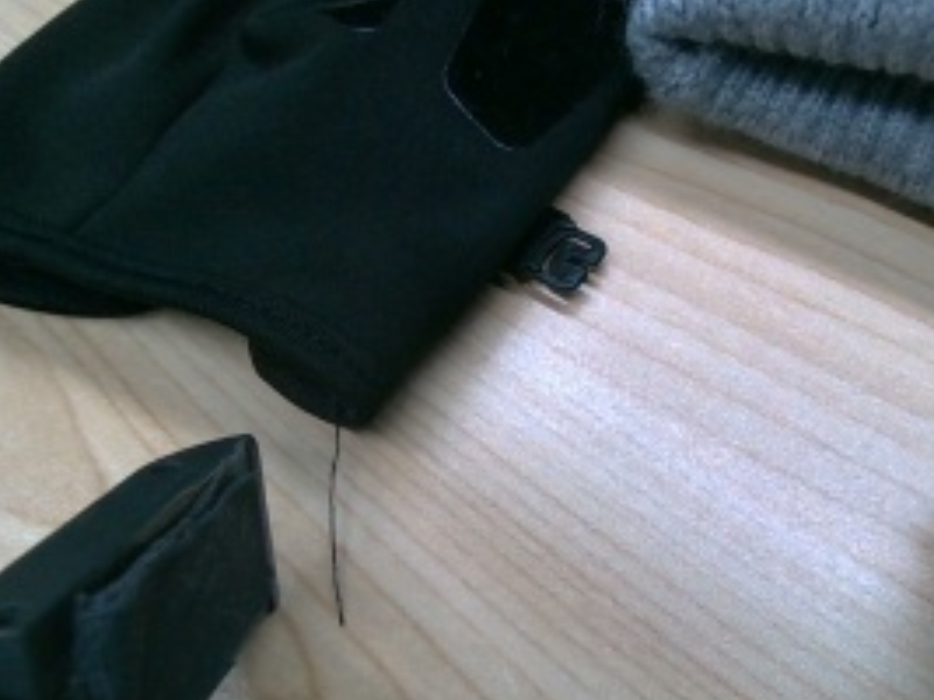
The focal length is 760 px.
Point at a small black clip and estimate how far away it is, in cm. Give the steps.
Position in the image: (561, 253)
Endpoints: (530, 238), (586, 279)
Size in the image = √((586 - 530)² + (279 - 238)²) = 69 px
True size ≈ 1.1 cm
Distance from the camera = focal length · true size / size in the image = 760 · 1.1 / 69 = 12.1 cm
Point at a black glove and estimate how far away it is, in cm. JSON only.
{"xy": [274, 155], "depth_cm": 10.8}
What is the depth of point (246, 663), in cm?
9.2
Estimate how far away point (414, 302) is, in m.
0.105
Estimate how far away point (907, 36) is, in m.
0.101
